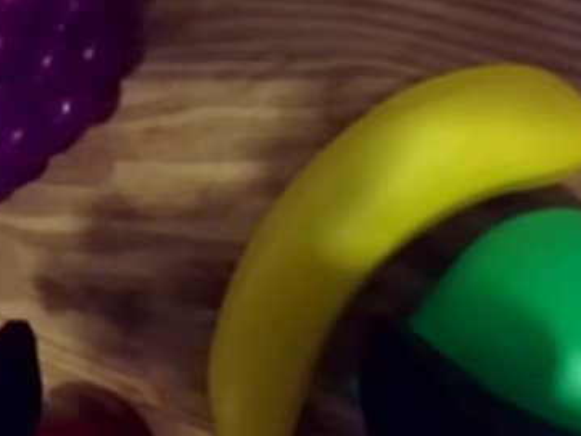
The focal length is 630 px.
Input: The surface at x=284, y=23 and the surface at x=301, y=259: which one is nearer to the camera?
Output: the surface at x=301, y=259
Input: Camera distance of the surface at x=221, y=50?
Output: approx. 184 millimetres
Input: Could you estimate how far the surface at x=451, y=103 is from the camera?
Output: approx. 142 millimetres
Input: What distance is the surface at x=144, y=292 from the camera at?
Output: approx. 195 millimetres
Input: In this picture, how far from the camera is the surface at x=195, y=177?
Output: approx. 189 millimetres
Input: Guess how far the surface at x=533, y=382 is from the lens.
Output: approx. 117 millimetres
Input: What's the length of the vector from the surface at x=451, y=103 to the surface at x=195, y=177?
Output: approx. 83 millimetres
